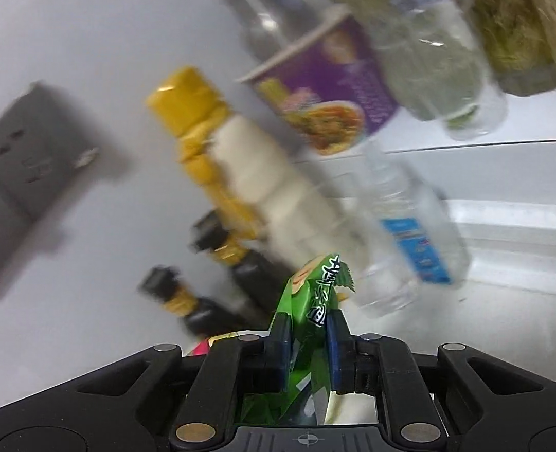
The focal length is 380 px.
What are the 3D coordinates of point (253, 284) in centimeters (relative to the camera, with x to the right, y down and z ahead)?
(-2.1, 4.7, 31.3)

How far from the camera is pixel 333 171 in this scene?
0.324 meters

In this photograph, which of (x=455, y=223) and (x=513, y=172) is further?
(x=455, y=223)

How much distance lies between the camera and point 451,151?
0.237 meters

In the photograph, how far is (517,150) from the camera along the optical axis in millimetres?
195

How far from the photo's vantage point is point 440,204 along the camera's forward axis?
0.860 feet

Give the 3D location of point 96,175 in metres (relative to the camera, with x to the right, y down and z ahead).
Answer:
(-0.161, -0.044, 0.312)

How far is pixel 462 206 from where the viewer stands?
26.5cm

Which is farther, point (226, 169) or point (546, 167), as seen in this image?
point (226, 169)

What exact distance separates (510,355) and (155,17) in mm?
415

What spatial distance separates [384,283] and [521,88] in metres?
0.194

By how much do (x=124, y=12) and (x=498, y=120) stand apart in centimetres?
33.3

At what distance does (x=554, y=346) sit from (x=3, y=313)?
430 mm

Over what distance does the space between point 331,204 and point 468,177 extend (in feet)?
0.408

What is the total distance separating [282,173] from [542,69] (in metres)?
0.212

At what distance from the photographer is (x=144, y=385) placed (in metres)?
0.071

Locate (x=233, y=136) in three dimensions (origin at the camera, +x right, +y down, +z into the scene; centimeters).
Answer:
(-3.5, -6.8, 28.7)

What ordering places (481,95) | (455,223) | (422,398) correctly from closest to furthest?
(422,398)
(481,95)
(455,223)

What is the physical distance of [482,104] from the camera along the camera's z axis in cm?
22.4

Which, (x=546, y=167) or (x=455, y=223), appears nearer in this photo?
(x=546, y=167)

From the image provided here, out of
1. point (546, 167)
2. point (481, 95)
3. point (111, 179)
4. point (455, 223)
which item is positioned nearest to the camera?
point (546, 167)

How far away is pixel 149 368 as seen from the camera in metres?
0.079

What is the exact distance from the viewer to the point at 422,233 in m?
0.256
